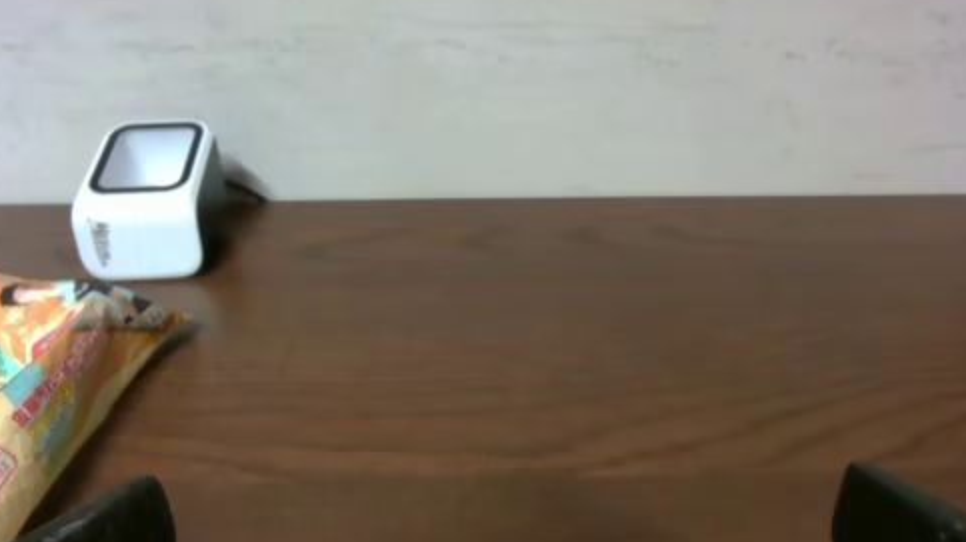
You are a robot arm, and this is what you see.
<question>I need the approach-axis distance from the fingertips to the large yellow snack bag at x=51, y=341. [inches] Format: JSON</question>
<answer>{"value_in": 8.4}</answer>
<question>What's the sideways correction so the jaws line up with the large yellow snack bag at x=51, y=341 (inches)? Format: JSON Count right as positive.</question>
<answer>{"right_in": -8.8}</answer>
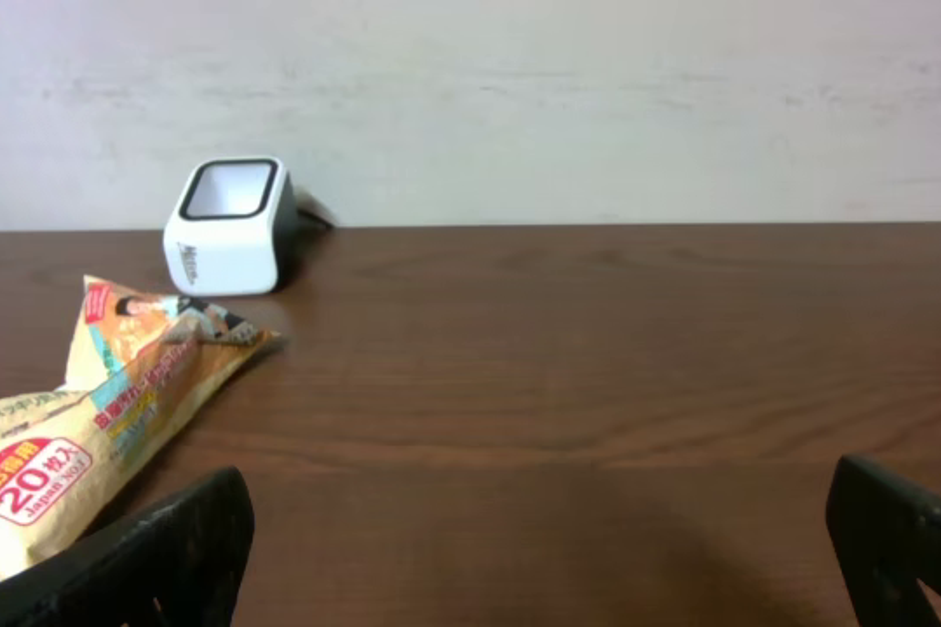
<question>I need the approach-axis distance from the fingertips to the large yellow snack bag at x=68, y=441. [inches] Format: JSON</question>
<answer>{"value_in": 5.6}</answer>
<question>What's the sideways correction so the jaws line up with the large yellow snack bag at x=68, y=441 (inches)? Format: JSON Positive means right.</question>
<answer>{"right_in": -8.6}</answer>
